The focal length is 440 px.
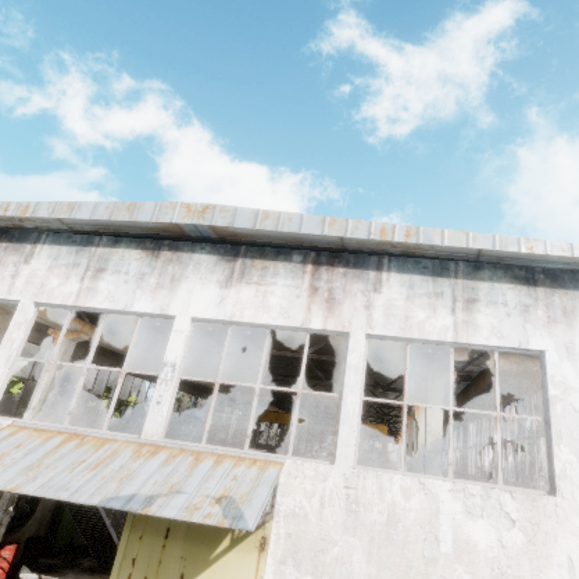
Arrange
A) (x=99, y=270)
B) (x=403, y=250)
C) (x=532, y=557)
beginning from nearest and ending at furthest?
1. (x=532, y=557)
2. (x=403, y=250)
3. (x=99, y=270)

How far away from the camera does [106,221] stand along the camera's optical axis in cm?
1162

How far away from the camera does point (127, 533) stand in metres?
9.58

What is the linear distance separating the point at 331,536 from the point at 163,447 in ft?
12.2

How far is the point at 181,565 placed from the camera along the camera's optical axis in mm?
9175

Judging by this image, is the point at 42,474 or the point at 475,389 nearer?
the point at 42,474

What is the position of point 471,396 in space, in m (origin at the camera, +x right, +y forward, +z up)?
(9.60, 23.14, -5.50)

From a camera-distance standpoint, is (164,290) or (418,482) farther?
(164,290)

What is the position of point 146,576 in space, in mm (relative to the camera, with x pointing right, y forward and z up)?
(-2508, 9244, -5142)

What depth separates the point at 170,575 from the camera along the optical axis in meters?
9.16

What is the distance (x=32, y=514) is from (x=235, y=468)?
15436mm

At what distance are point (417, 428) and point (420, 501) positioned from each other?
1253 centimetres

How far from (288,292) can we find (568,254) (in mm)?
6222

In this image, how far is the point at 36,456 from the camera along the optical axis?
9.60 m

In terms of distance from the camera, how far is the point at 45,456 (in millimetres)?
9593

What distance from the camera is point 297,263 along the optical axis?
423 inches

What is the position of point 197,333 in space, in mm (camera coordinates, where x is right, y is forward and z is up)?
(-4371, 23179, -2027)

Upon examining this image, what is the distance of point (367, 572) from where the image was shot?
845 cm

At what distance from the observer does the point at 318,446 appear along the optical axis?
256 feet

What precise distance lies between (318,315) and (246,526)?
423 cm

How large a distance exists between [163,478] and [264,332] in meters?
12.3

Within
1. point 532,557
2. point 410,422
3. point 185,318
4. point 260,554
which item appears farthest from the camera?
point 410,422

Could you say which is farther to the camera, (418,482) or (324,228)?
(324,228)
